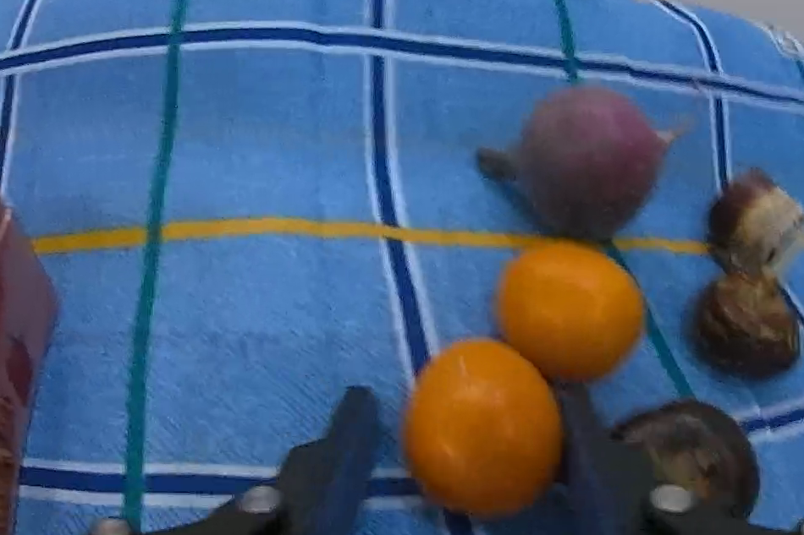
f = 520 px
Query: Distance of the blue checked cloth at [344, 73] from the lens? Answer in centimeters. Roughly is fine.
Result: about 18 centimeters
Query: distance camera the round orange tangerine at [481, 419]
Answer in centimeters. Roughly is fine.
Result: about 10 centimeters
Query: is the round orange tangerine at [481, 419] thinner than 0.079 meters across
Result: yes
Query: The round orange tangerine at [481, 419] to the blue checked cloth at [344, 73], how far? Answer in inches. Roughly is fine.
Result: about 5 inches
